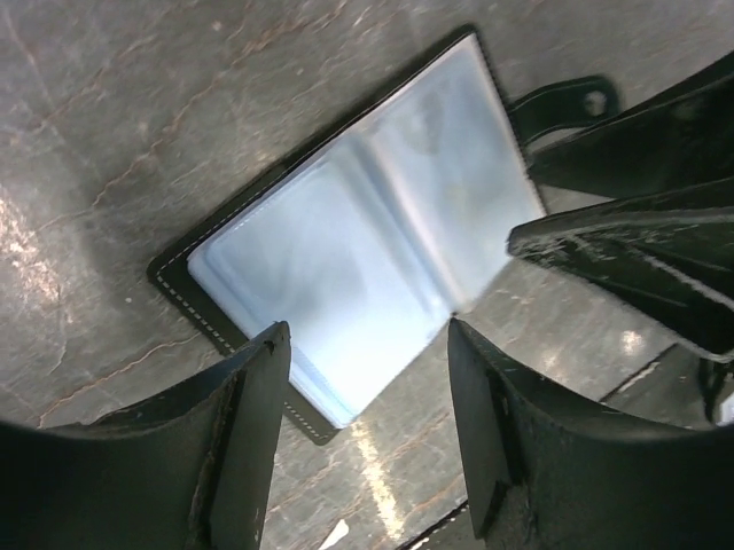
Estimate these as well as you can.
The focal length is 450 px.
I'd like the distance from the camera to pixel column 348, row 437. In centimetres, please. 20.2 cm
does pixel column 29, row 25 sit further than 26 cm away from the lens No
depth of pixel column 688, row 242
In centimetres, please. 13.5 cm
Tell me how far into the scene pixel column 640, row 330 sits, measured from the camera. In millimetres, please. 302 mm
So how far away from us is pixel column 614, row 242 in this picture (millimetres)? 145 mm
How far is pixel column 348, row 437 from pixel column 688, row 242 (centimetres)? 15.1 cm
